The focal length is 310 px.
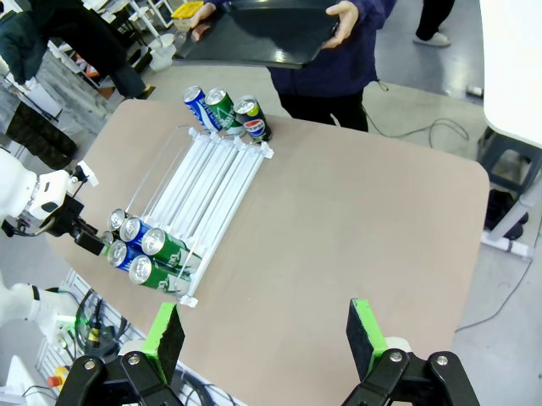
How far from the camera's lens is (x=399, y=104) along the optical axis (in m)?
1.673

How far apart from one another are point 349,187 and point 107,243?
50.5 centimetres

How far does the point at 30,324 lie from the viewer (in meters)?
1.908

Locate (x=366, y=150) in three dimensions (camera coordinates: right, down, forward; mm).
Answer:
(195, -123, 611)

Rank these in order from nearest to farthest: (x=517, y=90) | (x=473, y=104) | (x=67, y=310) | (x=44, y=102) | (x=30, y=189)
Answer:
(x=30, y=189), (x=517, y=90), (x=67, y=310), (x=473, y=104), (x=44, y=102)

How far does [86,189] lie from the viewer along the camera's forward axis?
2.889 ft

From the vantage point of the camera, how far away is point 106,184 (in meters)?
0.850

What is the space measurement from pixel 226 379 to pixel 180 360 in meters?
0.110

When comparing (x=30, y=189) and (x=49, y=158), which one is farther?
(x=49, y=158)

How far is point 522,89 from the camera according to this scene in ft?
1.795

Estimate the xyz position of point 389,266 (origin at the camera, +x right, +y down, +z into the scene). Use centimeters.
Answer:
(20.7, 9.9, 50.8)

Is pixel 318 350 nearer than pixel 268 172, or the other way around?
pixel 318 350

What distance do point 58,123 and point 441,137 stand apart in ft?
12.532

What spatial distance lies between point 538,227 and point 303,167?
1.404 m

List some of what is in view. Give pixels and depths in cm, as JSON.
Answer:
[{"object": "rack", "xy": [204, 181], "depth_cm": 70.9}]

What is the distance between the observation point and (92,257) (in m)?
0.751

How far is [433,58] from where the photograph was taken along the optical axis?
173.1 cm

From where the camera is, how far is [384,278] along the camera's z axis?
50.3cm
